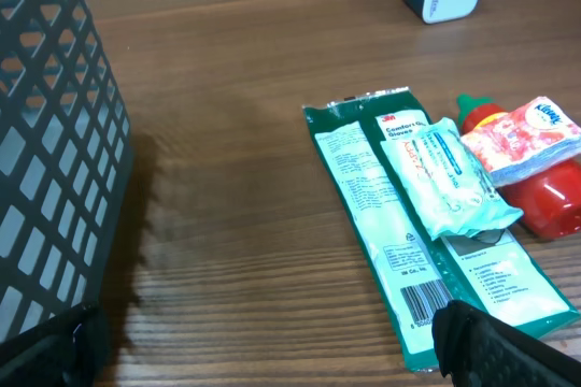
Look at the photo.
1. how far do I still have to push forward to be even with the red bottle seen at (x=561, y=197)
roughly 6.8 in
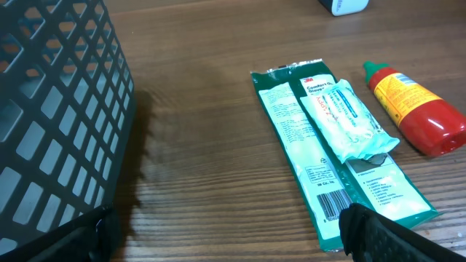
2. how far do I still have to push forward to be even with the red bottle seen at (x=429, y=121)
roughly 7.4 in
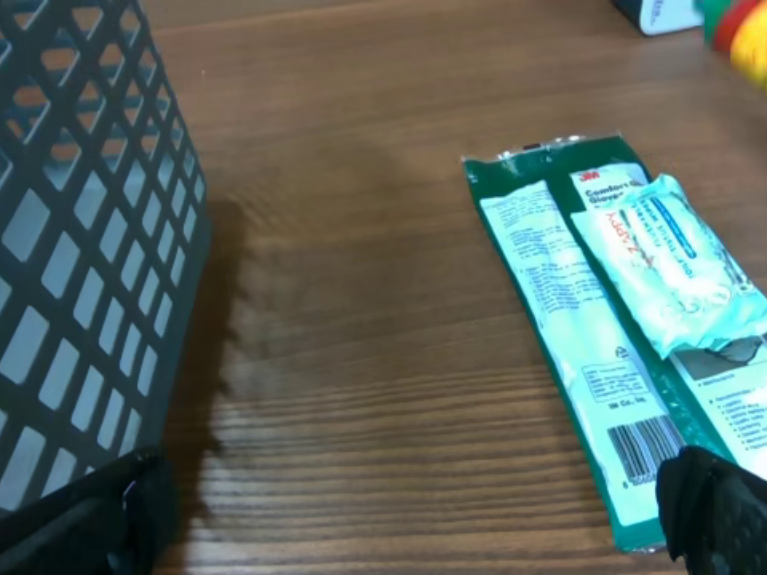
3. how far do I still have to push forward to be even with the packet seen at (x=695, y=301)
roughly 7.5 in
